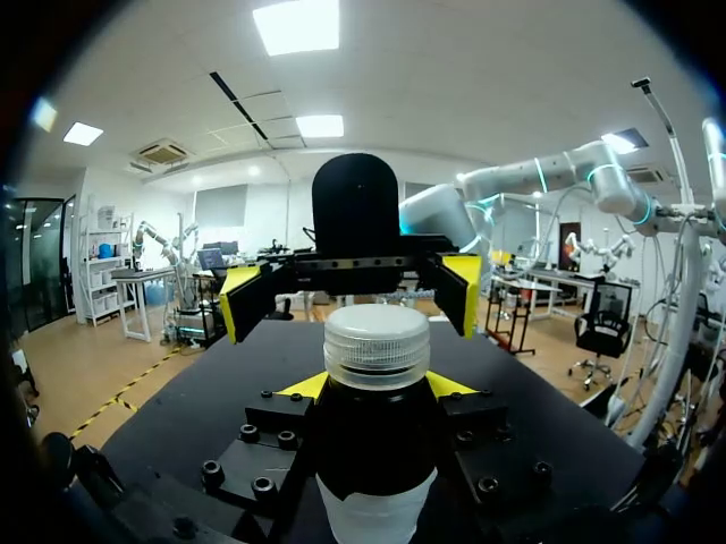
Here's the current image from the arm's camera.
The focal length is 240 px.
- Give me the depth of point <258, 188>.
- 4133 mm.
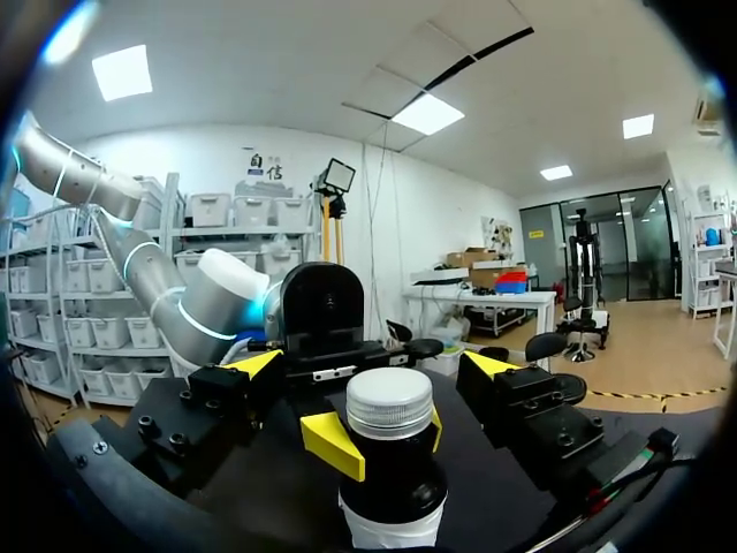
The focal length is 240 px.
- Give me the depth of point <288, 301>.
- 170 mm.
